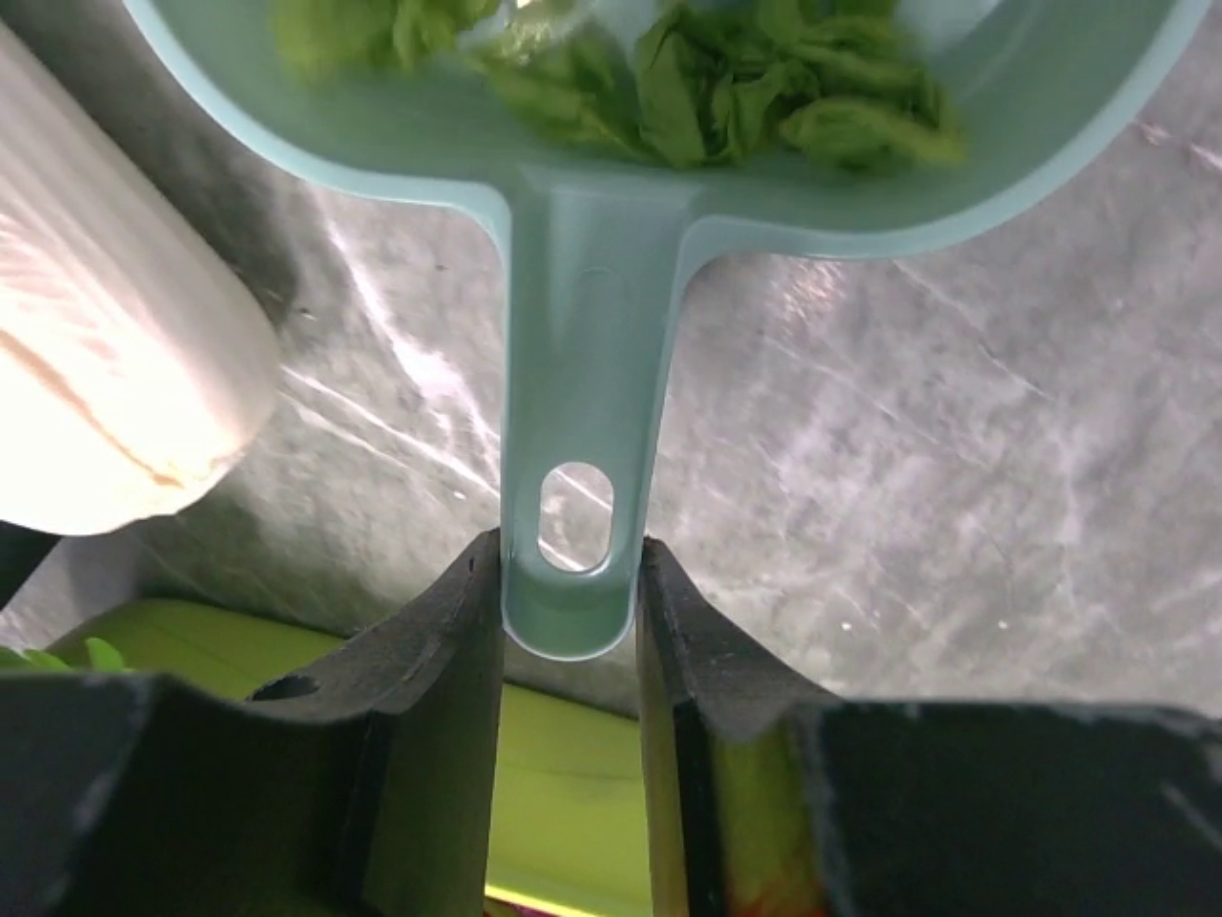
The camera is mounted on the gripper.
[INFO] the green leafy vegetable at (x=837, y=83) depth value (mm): 112
